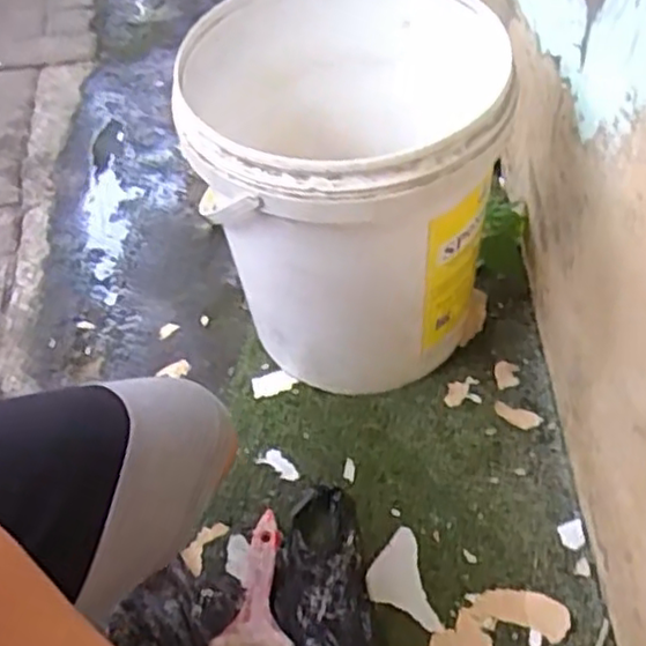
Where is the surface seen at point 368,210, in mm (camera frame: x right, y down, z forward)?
(37, -92, 611)

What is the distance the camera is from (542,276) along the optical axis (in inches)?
34.69

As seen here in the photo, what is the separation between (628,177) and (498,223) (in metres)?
0.363

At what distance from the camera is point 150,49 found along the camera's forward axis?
161.2cm

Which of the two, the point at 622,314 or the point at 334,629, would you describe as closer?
the point at 622,314

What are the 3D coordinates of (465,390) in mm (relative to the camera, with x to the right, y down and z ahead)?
(163, 76, 869)

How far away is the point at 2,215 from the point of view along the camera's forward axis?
1214mm

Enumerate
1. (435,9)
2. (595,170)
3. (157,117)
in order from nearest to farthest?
(595,170), (435,9), (157,117)

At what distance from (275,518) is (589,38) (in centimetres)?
57.1

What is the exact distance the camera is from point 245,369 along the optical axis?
0.935 m

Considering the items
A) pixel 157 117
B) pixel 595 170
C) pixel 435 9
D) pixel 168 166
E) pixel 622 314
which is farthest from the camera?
pixel 157 117

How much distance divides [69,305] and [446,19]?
0.631 m

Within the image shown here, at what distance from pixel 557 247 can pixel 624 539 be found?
33.1 centimetres

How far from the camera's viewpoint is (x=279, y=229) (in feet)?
2.192

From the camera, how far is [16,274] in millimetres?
1101

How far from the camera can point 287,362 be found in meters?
0.903

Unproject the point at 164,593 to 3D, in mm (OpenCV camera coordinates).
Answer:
(-148, 253, 744)

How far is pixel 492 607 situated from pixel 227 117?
559 millimetres

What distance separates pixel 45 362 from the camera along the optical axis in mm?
983

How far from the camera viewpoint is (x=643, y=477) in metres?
0.592

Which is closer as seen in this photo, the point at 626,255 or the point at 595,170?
the point at 626,255

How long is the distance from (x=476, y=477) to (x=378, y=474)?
102 mm

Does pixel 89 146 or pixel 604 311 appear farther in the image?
pixel 89 146
